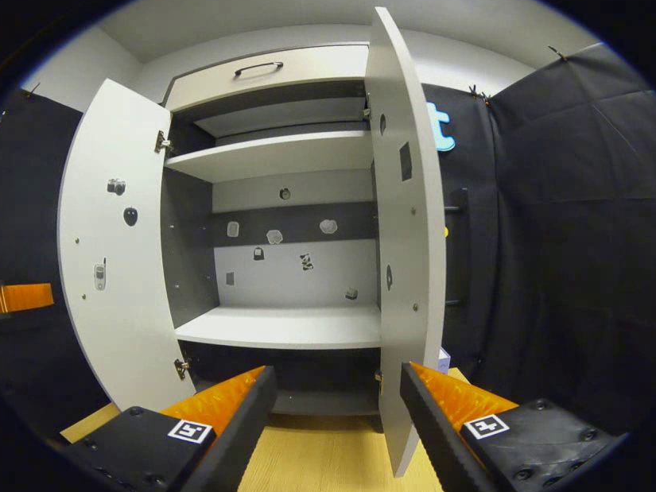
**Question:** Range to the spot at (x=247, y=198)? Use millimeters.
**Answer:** ~748 mm

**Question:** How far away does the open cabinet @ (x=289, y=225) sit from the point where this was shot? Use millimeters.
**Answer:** ~740 mm

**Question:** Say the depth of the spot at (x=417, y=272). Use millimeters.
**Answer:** ~211 mm

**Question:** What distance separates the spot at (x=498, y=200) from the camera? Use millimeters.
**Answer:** ~910 mm

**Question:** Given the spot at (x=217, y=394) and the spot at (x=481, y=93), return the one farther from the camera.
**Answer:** the spot at (x=481, y=93)

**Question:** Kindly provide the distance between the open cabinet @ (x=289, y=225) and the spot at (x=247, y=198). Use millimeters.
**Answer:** ~169 mm

